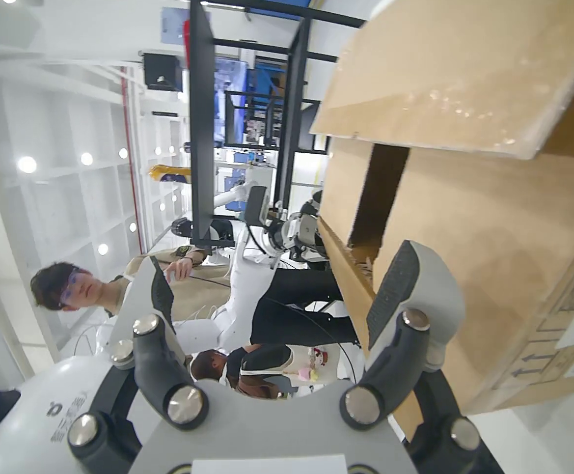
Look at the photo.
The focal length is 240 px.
Q: What's the distance to the cardboard box at (493,249) from the camera position? A rough figure will do.
A: 4 inches
Q: Range to point (60,452)? A rough figure will do.
A: 10 inches
Q: Find the real distance, not the image one, between the cardboard box at (493,249) and point (272,265). A rough figure will do.
A: 20 inches
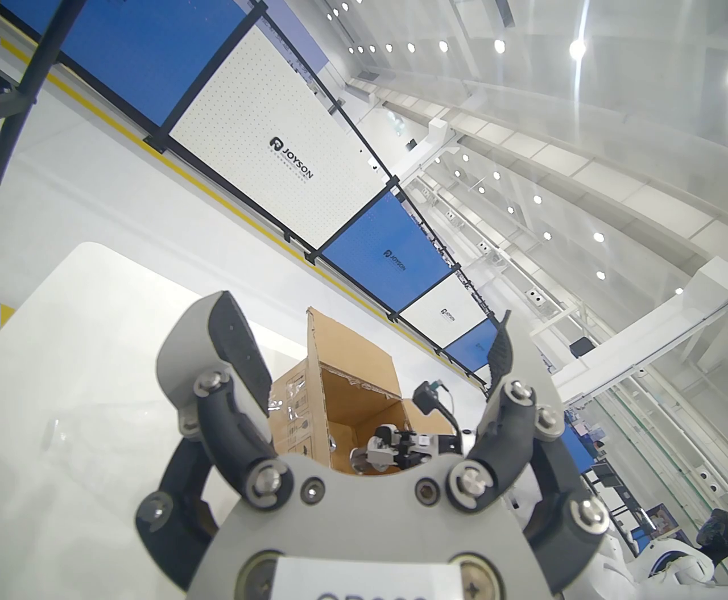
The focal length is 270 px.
Q: What's the distance to point (656,257) from the camera position? A rough figure will do.
A: 184 inches
Q: Range to point (86,461)? A rough figure will do.
A: 11 inches
Q: Find the real distance, not the image one, between the box at (353,375) and point (383,287). A rough figure will do.
A: 111 inches
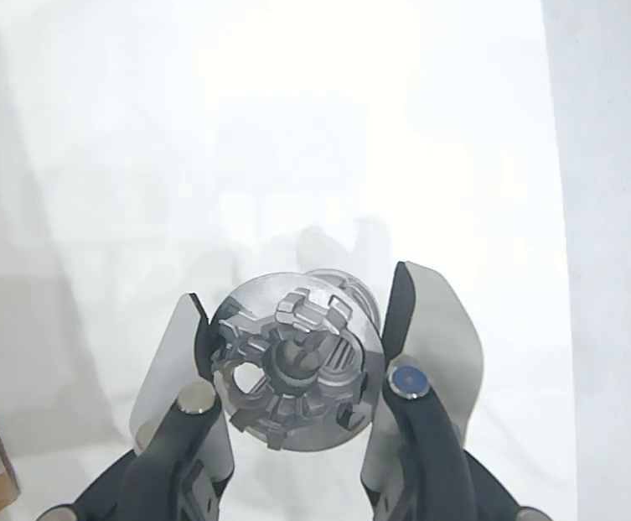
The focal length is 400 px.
Q: What's the distance to point (406,445) from the camera position? A rough figure will do.
A: 3 inches
Q: Range to point (22,396)? A rough figure will do.
A: 9 inches
Q: Find the real distance, not the image one, between the toothed metal hub at (291,372) and point (22,396). A rough figure will do.
A: 8 inches
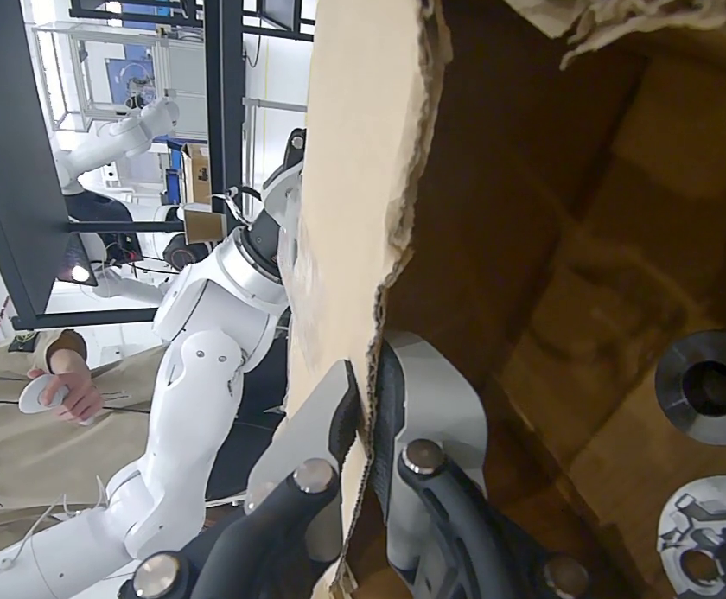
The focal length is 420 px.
Q: What's the distance to point (37,490) from the camera position? A rough figure will do.
A: 27 inches
Q: Range to point (401,337)? A rough figure will do.
A: 4 inches
Q: Find the real distance, not the image one, between point (488,553) and point (124,447). A rough figure will do.
A: 33 inches
